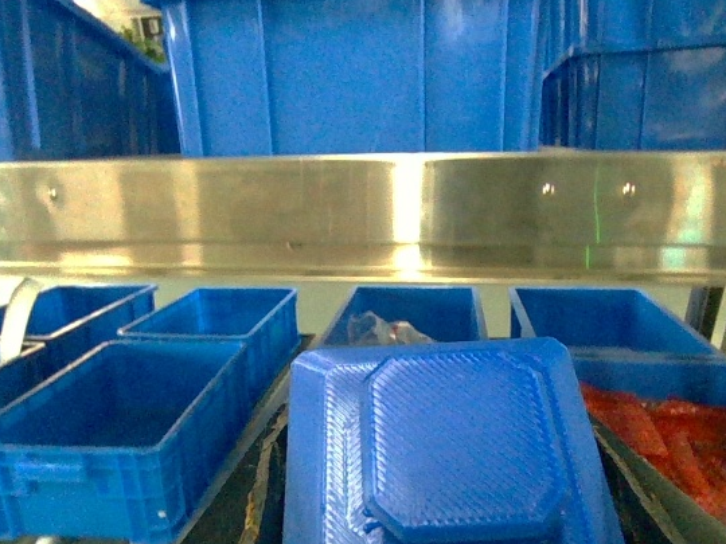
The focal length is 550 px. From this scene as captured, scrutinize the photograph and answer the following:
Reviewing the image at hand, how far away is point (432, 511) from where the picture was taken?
61 mm

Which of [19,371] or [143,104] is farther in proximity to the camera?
[19,371]

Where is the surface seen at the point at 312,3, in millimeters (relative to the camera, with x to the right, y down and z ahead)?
(-41, -220, 458)

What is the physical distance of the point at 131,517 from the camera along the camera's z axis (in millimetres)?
767

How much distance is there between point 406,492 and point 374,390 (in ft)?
0.05

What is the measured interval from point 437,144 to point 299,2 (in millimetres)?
162

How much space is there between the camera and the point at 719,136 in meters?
0.80

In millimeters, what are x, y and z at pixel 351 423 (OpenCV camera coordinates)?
(-2, 20, 70)

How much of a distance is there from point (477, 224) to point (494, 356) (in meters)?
0.36

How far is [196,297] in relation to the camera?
5.235 feet

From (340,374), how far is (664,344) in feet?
4.39

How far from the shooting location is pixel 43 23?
54.2cm

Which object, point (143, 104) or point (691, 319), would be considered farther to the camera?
point (691, 319)

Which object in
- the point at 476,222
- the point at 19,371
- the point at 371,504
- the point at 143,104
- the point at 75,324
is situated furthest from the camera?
the point at 75,324

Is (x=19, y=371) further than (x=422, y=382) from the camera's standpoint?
Yes

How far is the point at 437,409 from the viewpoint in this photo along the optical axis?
2.73 inches

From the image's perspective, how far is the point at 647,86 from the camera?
0.80 m

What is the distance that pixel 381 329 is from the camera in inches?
49.53

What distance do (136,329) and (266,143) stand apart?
0.95m

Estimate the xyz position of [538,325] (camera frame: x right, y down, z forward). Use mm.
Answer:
(480, 148, 1468)

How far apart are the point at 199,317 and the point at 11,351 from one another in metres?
0.55

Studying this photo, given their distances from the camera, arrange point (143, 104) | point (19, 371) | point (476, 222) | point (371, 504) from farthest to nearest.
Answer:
point (19, 371)
point (143, 104)
point (476, 222)
point (371, 504)

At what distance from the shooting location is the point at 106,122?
0.67 meters
